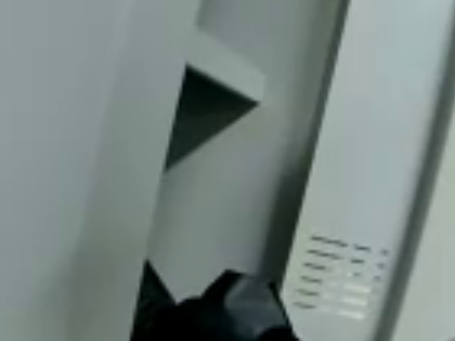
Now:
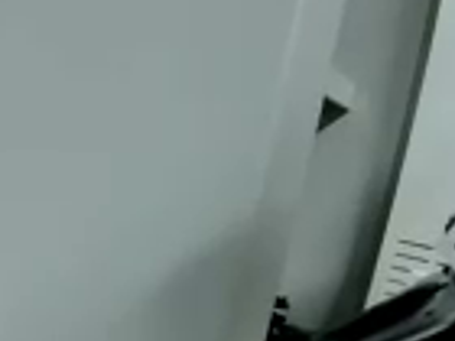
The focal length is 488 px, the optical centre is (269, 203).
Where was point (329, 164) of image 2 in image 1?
[228, 160]
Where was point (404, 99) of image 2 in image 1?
[315, 92]
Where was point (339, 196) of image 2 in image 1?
[249, 193]
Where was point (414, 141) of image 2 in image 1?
[324, 135]
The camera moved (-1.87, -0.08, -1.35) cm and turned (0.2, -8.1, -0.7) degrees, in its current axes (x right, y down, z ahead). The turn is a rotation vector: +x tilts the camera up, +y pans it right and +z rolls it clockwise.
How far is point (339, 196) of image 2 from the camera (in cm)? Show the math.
In image 1: (249, 193)
Lens distortion: small
Corrected for the turn = (249, 193) rotated by (-0.2, 8.1, 0.7) degrees = (318, 195)
Disparity in x = 318 - 339 = -21 px
Pixels from centre = 318 - 269 = 49 px
Depth = (focal length * move right - pixels from centre * move ahead) / disparity = (488 * (-1.87) - 49 * (-1.35)) / (-21) = (-912.56 - (-66.15)) / (-21) = -846.41 / (-21) = 40.3 cm
